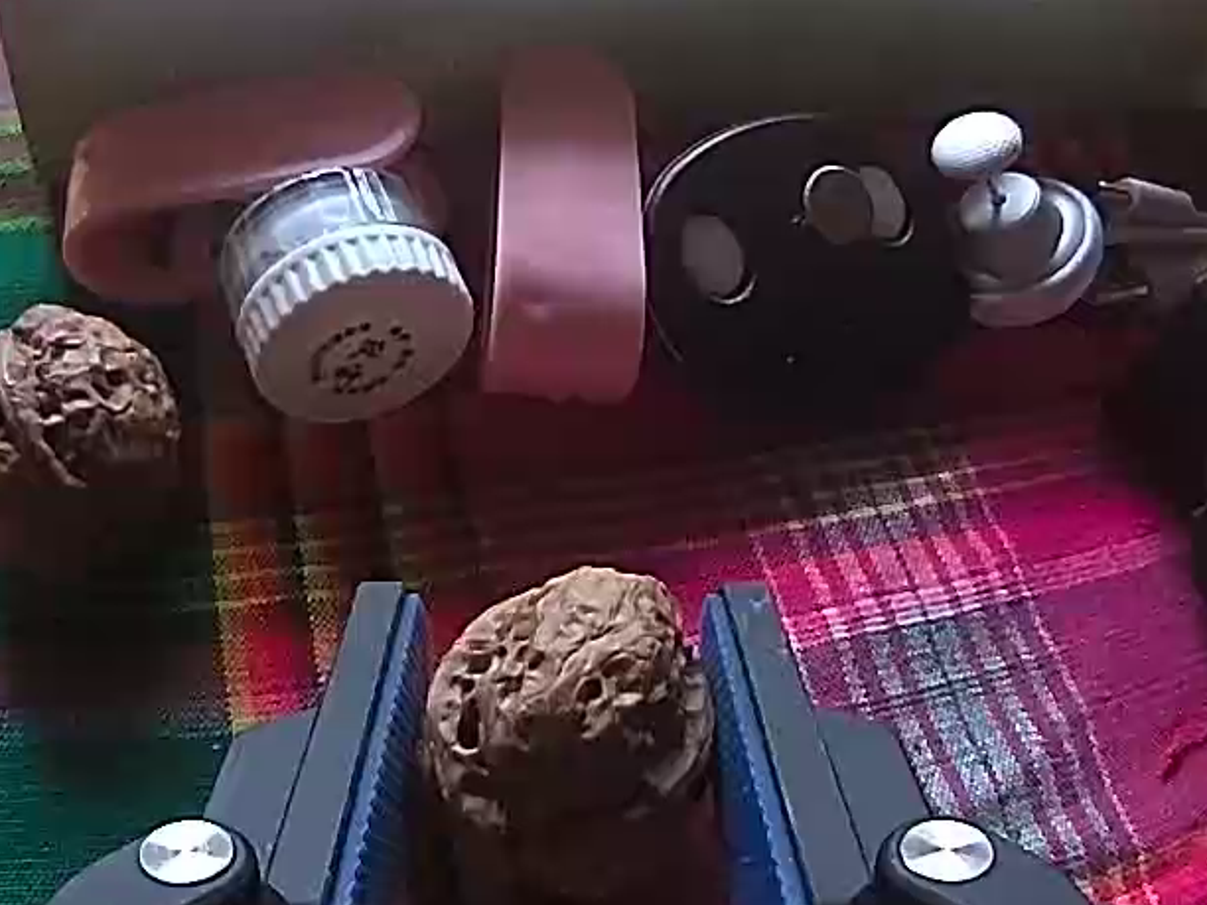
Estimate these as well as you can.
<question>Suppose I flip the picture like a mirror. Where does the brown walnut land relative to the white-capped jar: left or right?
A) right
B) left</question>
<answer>B) left</answer>
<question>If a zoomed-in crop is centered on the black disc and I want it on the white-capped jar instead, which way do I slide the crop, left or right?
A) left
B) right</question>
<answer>A) left</answer>
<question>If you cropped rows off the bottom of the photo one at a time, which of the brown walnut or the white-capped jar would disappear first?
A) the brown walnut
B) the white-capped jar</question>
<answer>A) the brown walnut</answer>
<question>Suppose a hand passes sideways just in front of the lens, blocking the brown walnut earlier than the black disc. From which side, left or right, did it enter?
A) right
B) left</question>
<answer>B) left</answer>
